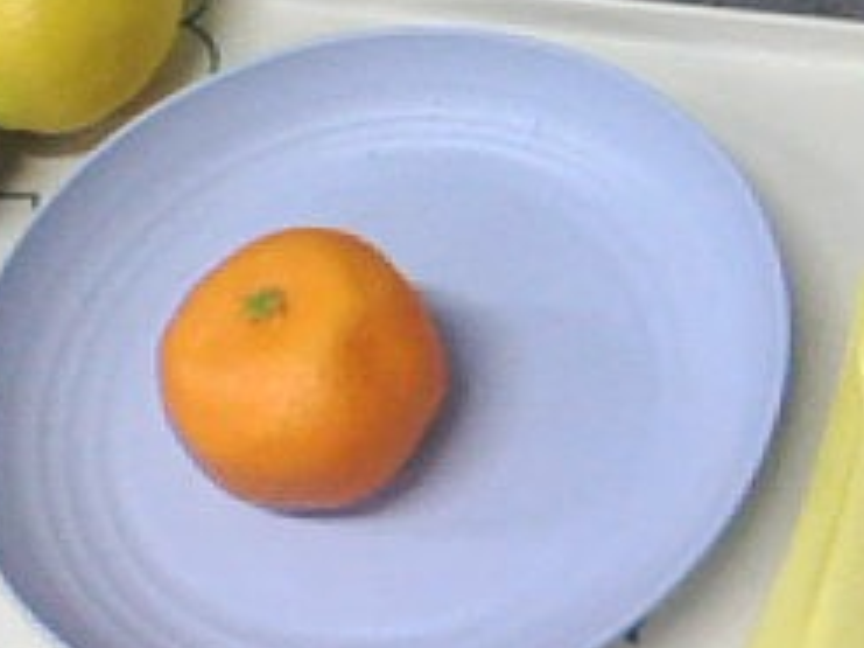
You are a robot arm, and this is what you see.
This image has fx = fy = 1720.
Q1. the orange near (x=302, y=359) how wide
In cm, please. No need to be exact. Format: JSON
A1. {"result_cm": 7}

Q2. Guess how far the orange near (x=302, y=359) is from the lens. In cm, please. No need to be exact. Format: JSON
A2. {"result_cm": 42}

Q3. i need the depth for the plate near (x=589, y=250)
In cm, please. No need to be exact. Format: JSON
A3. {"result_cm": 51}

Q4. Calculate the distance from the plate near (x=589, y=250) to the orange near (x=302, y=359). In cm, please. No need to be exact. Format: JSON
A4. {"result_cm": 12}

